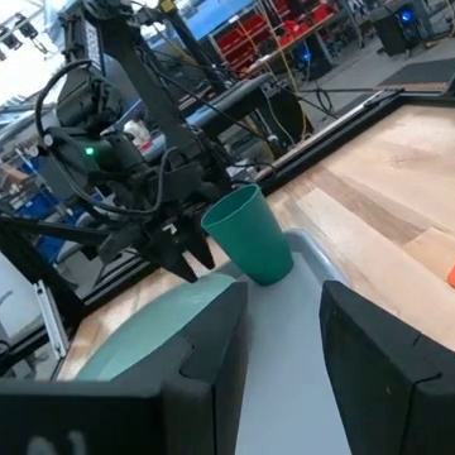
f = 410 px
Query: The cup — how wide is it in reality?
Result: Maybe 7.1 cm.
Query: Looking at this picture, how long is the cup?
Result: 12.3 cm or so.
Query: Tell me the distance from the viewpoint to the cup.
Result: Close to 45.0 cm.
